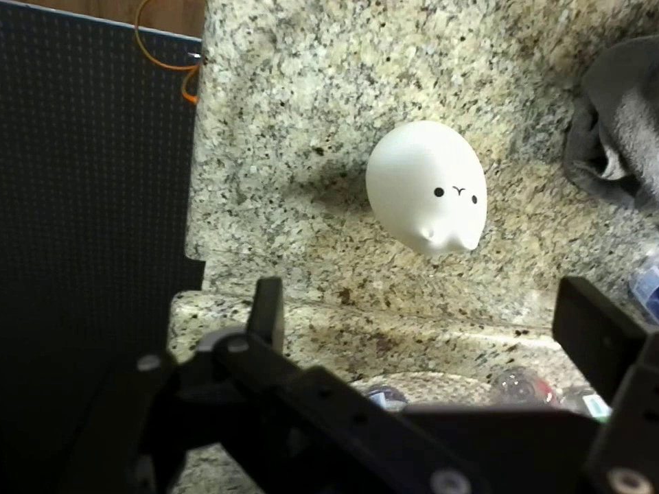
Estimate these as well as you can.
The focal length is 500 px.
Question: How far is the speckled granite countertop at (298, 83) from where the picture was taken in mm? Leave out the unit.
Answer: 510

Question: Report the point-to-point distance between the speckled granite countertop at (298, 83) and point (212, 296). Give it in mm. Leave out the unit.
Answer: 246

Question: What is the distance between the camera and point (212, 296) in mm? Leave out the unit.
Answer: 556

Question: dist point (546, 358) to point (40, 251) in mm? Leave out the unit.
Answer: 1622

